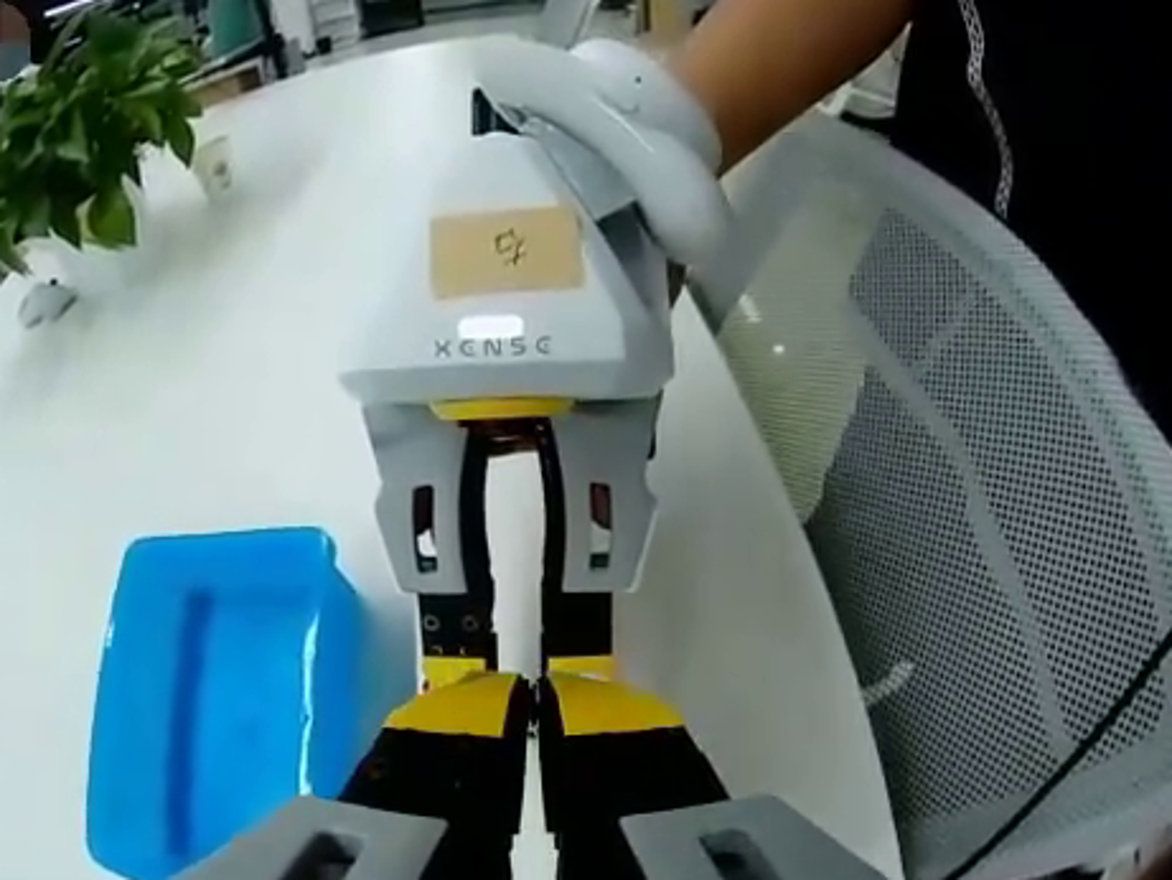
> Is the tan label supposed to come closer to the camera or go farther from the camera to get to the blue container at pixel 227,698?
Farther
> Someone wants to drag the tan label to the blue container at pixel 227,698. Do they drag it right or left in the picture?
Left
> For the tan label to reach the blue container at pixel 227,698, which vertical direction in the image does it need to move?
Down
